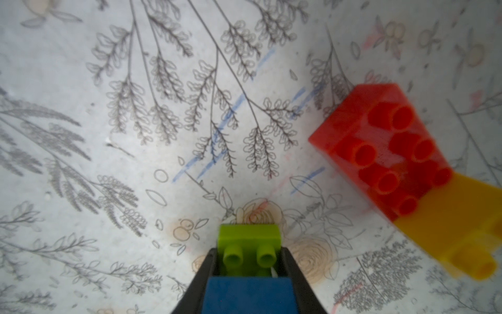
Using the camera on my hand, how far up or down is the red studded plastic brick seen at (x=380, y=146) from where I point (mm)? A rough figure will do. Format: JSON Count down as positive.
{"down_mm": -61}
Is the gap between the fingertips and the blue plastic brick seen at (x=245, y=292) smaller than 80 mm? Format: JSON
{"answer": true}
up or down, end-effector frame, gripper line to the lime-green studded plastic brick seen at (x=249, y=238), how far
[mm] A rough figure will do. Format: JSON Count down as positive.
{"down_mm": -16}
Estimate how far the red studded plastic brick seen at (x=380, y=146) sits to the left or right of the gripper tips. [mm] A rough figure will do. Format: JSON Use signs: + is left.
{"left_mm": -49}
